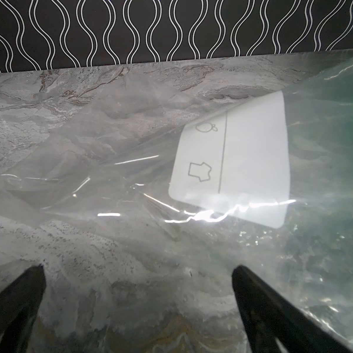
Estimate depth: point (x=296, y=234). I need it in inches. 7.3 in
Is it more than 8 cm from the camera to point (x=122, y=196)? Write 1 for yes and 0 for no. 1
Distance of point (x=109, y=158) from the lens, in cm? 21.0 cm
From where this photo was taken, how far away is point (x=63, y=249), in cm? 14.9 cm
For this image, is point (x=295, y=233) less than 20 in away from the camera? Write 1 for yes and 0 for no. 1
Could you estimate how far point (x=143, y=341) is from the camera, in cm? 12.6 cm
